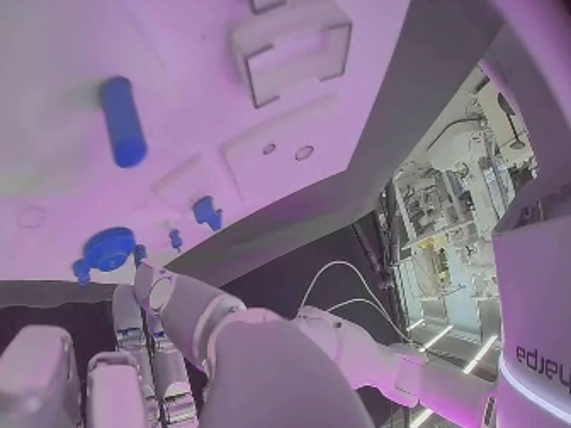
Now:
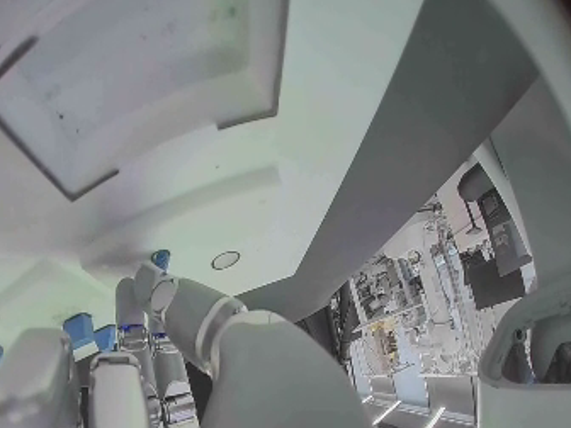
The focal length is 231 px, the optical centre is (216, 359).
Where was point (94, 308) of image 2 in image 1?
[215, 190]
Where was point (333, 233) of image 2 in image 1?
[374, 134]
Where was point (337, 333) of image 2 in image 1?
[385, 236]
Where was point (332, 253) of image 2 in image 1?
[375, 151]
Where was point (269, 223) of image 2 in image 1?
[331, 126]
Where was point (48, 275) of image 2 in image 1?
[198, 160]
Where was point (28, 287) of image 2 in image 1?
[182, 169]
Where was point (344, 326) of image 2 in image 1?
[391, 229]
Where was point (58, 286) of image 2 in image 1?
[201, 169]
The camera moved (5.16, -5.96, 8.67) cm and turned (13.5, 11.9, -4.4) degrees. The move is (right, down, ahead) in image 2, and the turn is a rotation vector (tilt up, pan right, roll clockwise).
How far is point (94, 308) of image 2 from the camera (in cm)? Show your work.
Match in image 1: (215, 190)
Lens distortion: too large to triangulate
Depth by eye ≈ 15.9 cm
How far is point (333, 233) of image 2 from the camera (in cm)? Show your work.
Match in image 1: (374, 134)
Lens distortion: too large to triangulate
Depth by eye ≈ 18.5 cm
